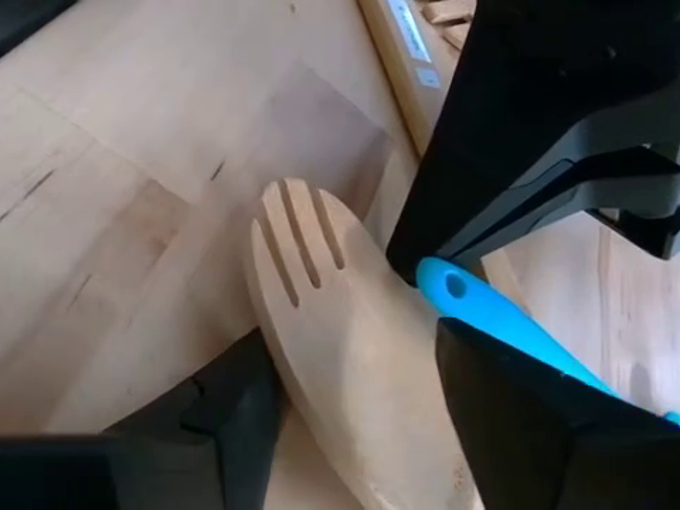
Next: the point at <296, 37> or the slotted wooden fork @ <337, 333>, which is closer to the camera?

It looks like the slotted wooden fork @ <337, 333> is nearer.

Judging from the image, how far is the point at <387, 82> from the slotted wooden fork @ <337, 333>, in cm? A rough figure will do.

10 centimetres

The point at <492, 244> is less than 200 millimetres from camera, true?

yes

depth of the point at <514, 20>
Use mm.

I'd estimate 93 millimetres.

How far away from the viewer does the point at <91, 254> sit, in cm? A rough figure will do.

9 centimetres.

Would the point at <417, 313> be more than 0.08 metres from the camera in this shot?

yes

